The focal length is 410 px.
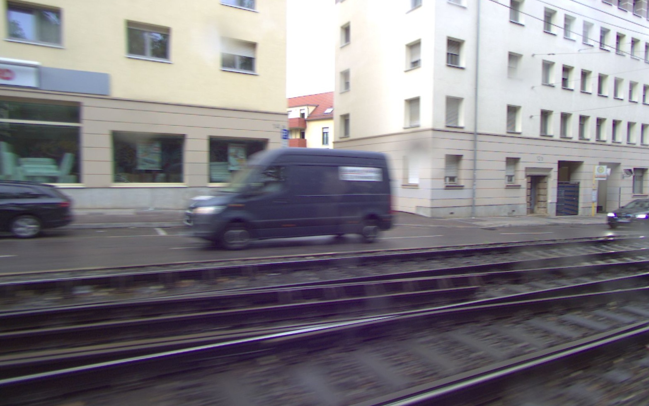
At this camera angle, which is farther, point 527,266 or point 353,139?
point 353,139

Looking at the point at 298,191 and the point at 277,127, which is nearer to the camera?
the point at 298,191

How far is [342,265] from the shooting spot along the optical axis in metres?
7.67

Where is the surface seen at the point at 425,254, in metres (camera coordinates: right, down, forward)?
(2.27, 1.11, 9.09)

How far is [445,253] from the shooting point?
9243 mm

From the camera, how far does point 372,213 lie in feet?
38.8

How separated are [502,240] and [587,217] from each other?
16.7 meters

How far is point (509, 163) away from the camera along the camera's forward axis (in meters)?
24.0

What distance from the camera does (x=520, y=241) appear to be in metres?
10.8

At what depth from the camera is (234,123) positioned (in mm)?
18630

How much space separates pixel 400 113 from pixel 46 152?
32.8 metres

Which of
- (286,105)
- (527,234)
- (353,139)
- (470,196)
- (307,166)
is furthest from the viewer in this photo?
(353,139)

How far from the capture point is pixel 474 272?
675 centimetres

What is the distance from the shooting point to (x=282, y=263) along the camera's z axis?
7275 mm

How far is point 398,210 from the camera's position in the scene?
12199 millimetres

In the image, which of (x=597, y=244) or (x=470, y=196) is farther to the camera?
(x=470, y=196)

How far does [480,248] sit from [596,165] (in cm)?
2242

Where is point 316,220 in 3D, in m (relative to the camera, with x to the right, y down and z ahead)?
(-0.21, 0.46, 10.92)

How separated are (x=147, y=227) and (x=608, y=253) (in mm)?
12988

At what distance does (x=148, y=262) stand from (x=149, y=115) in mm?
11636

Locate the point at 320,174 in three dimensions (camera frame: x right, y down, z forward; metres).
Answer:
(-0.11, -0.74, 11.00)

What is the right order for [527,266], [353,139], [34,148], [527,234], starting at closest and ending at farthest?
1. [527,266]
2. [527,234]
3. [353,139]
4. [34,148]

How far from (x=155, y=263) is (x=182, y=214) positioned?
7189mm
